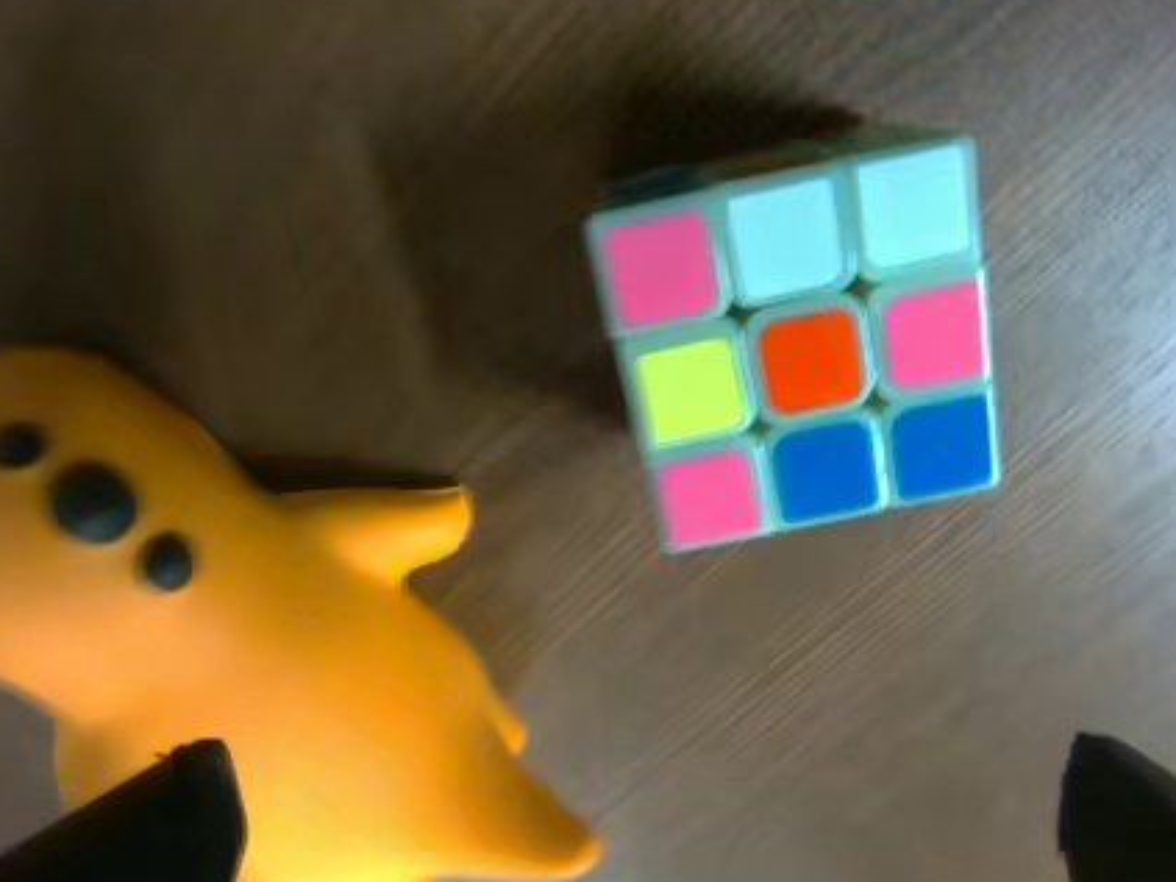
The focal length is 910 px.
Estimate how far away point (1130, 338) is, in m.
0.194
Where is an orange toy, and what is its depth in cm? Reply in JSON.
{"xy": [70, 549], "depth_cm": 14.4}
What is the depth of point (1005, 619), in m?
0.221
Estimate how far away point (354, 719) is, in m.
0.170
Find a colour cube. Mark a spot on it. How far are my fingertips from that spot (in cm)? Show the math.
Where the fingertips would meet: at (626, 790), depth ≈ 9.5 cm
Colour cube: at (788, 262), depth ≈ 13.2 cm
Forward = object depth − fingertip depth = 13.2 − 9.5 = 3.7 cm
Right of the fingertips ≈ 2.3 cm
Down from the fingertips ≈ -6.3 cm
Straight-line distance = √(forward² + right² + down²) = √(3.7² + 2.3² + (-6.3)²) = 7.7 cm
